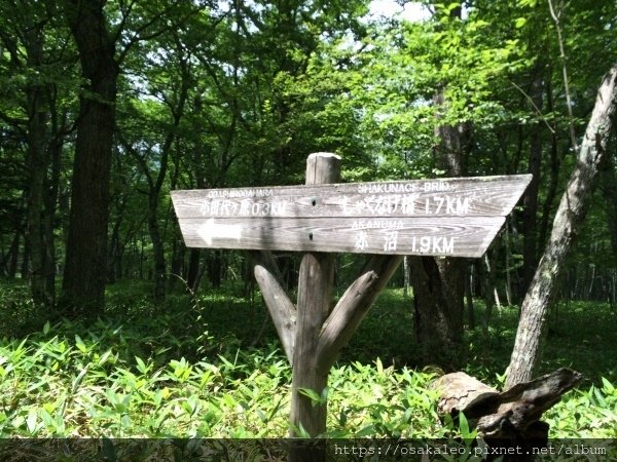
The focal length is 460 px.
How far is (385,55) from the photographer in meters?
6.60

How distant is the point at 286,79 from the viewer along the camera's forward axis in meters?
8.69

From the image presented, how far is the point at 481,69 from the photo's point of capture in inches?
225

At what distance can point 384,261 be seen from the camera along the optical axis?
2521mm

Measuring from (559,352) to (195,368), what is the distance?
290 inches

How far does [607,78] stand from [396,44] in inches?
127

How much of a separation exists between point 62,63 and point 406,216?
26.3 feet

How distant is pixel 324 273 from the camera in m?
2.75

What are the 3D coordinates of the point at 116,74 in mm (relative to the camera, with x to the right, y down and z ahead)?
(-3320, -2715, 8031)

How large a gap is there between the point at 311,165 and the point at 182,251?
1605 cm

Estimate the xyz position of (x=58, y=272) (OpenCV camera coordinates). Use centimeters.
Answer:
(-1882, 313, 3488)

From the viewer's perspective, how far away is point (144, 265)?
39.6 metres

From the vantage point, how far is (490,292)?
20.9ft

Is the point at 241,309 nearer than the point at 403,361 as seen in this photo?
No

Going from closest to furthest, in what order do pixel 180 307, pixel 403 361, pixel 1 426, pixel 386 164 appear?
1. pixel 1 426
2. pixel 403 361
3. pixel 386 164
4. pixel 180 307

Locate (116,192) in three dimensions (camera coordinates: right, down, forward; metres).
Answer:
(-7.16, -1.44, 17.33)

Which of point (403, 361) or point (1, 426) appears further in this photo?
point (403, 361)

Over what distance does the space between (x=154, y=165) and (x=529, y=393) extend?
67.6 ft

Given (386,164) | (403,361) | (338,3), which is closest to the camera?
(403,361)

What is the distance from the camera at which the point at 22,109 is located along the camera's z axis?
1148 cm

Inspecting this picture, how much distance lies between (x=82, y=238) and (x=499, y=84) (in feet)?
22.7

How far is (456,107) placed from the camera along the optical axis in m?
5.87

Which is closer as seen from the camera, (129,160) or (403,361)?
(403,361)
